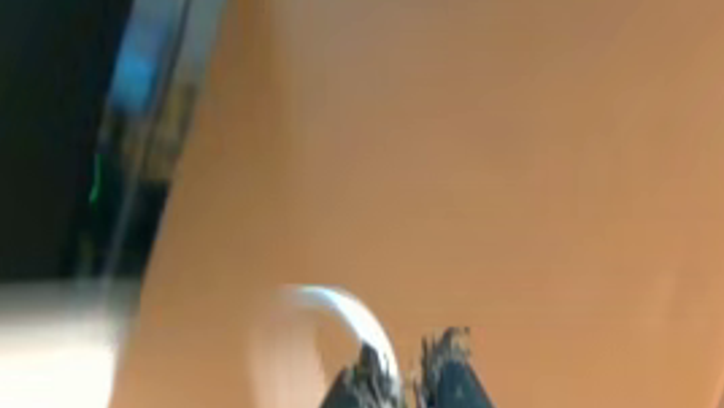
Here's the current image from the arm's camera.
<question>Straight-line distance, the spot at pixel <638, 244> to the spot at pixel <703, 363> (centimetres)? Use a full sentence.</question>
<answer>Measured point to point, the spot at pixel <638, 244> and the spot at pixel <703, 363> are 6.2cm apart.</answer>
<question>Is the spot at pixel <674, 255> more remote from the camera than the spot at pixel <6, 406>?</question>
<answer>no</answer>
<question>From where the camera stands, is the spot at pixel <703, 363> or the spot at pixel <1, 179> closer? Use a full sentence.</question>
<answer>Comparing the spot at pixel <703, 363> and the spot at pixel <1, 179>, the smaller distance from the camera belongs to the spot at pixel <703, 363>.</answer>
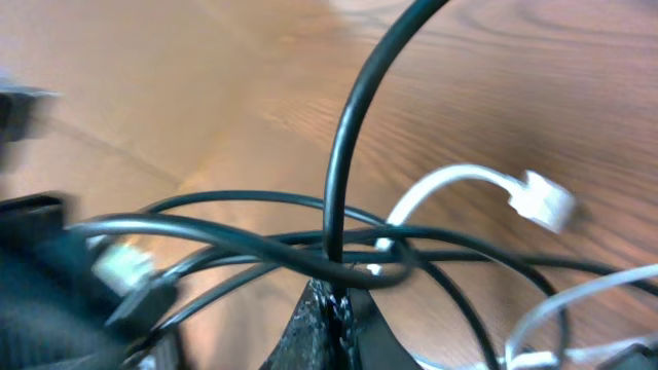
<question>Straight-line distance, the spot at pixel <341, 16> to the spot at pixel <536, 247> (centimetres)? Use a full sentence.</question>
<answer>Measured point to point, the spot at pixel <341, 16> and the spot at pixel <536, 247> are 59.8cm apart.</answer>
<question>Is the spot at pixel <458, 174> more remote from the camera than the spot at pixel <433, 131>?</question>
<answer>no</answer>
<question>From where the camera stands, is the spot at pixel <187, 102> or the spot at pixel <536, 247> closer? Use a full sentence.</question>
<answer>Comparing the spot at pixel <187, 102> and the spot at pixel <536, 247>, the smaller distance from the camera belongs to the spot at pixel <536, 247>.</answer>
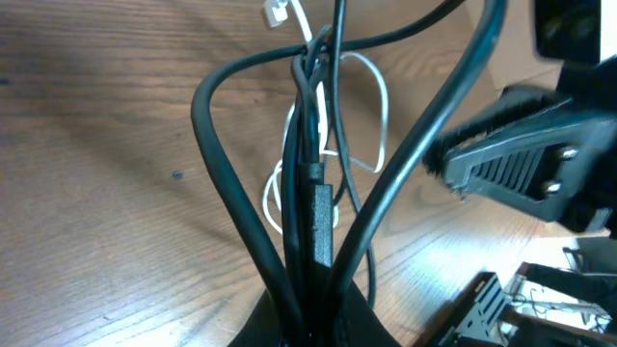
<question>Straight-line distance, the spot at pixel <96, 208> to the spot at pixel <126, 313> (centimetres)? Use a full sentence.</question>
<answer>Measured point to point, the spot at pixel <96, 208> and the spot at pixel <126, 313> are 8.8cm apart.</answer>
<question>Is the spot at pixel <271, 324> more remote from the camera than the spot at pixel <96, 208>?</question>
<answer>no</answer>
<question>From where the camera stands, is the spot at pixel <587, 50> or the spot at pixel <126, 313> closer? Use a full sentence.</question>
<answer>Comparing the spot at pixel <587, 50> and the spot at pixel <126, 313>, the smaller distance from the camera belongs to the spot at pixel <587, 50>.</answer>
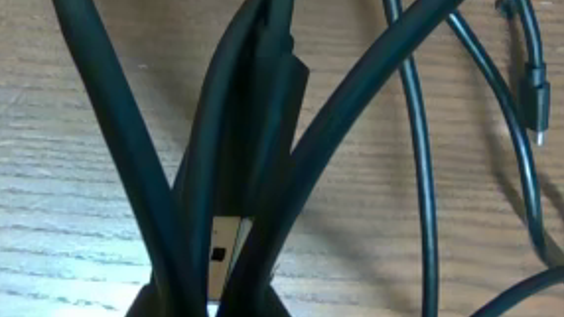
<question>Straight-line distance, the spot at pixel <513, 270> to the spot at pixel <539, 176> (centimetres)? Use a full sentence.</question>
<answer>Measured point to point, the spot at pixel <513, 270> and the spot at pixel <539, 176> are 3.6cm apart.</answer>
<question>Is the spot at pixel <200, 38> more remote from the camera than the spot at pixel <539, 176>?</question>
<answer>no</answer>
